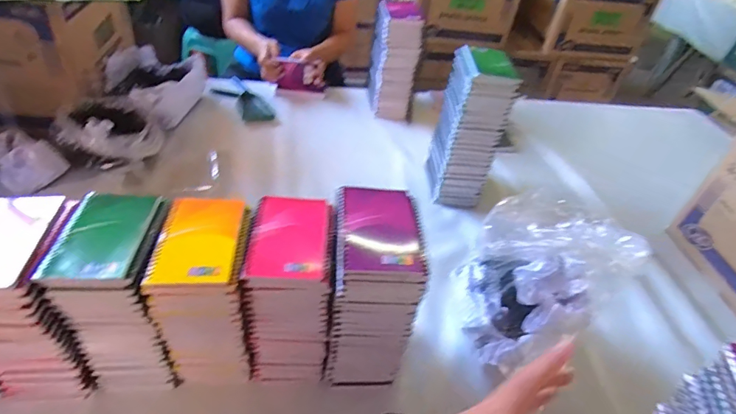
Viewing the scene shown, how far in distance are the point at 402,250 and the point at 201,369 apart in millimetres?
307

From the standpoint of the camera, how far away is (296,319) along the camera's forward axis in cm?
50.4

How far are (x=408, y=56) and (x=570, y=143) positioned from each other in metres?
0.593

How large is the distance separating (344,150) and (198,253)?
22.03 inches

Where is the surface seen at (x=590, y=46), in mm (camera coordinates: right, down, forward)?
(861, -624, 1724)

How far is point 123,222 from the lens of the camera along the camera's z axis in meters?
0.541

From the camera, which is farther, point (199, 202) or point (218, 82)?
point (218, 82)

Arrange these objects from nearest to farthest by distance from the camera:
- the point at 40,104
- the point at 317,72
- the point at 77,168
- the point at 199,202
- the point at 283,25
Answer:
the point at 199,202 → the point at 77,168 → the point at 40,104 → the point at 317,72 → the point at 283,25

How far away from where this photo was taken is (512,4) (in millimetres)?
1604

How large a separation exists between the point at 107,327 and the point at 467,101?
0.623m

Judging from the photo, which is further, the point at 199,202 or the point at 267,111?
the point at 267,111

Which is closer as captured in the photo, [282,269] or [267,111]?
[282,269]

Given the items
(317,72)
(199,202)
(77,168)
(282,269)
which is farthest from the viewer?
(317,72)

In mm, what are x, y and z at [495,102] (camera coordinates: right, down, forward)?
(222, -181, 772)

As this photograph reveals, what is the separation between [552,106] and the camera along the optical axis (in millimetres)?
1311

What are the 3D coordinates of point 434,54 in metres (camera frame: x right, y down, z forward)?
(0.252, -0.583, 1.697)

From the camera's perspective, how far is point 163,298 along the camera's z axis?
0.448 meters

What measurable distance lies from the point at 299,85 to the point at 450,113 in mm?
491

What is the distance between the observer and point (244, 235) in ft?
1.664

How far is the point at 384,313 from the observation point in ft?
1.602

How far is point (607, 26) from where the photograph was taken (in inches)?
65.85

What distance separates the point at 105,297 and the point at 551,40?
1740 mm

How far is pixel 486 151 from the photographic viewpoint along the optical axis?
0.833 metres
